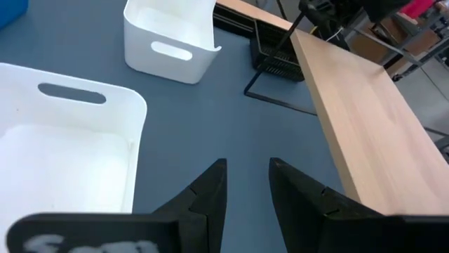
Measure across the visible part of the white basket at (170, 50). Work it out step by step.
Actual span ≈ 13.8 cm
Opposite edges: (124, 41), (213, 41)
Span in pixels = 213 − 124 = 89 px
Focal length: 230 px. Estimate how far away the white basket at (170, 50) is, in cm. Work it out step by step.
Distance = focal length × actual span ÷ span in pixels = 230 × 13.8 ÷ 89 = 35.7 cm
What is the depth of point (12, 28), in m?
0.293
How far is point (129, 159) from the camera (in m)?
0.261
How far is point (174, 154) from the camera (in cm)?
29.7
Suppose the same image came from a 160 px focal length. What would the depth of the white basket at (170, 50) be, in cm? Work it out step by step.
Distance = focal length × actual span ÷ span in pixels = 160 × 13.8 ÷ 89 = 24.8 cm
